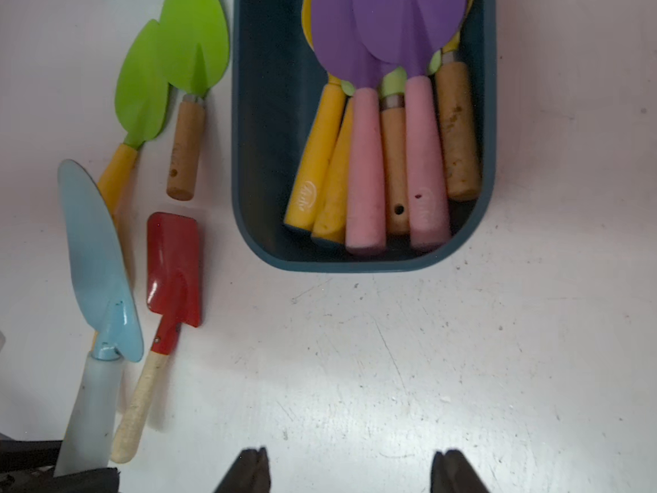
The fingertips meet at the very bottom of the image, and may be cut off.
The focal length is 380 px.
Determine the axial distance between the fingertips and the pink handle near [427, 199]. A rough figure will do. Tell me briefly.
160 mm from the fingertips.
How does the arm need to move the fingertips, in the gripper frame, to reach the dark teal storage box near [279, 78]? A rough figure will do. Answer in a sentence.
Move 63 mm to the left, 70 mm up and 253 mm forward.
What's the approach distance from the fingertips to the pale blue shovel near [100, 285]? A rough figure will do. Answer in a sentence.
I'd say 112 mm.
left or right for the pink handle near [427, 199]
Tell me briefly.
Going by the photo, right.
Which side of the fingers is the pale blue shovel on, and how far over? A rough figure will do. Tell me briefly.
Best guess: 138 mm to the left.
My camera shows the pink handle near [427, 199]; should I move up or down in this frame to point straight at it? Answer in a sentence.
The gripper should go up.
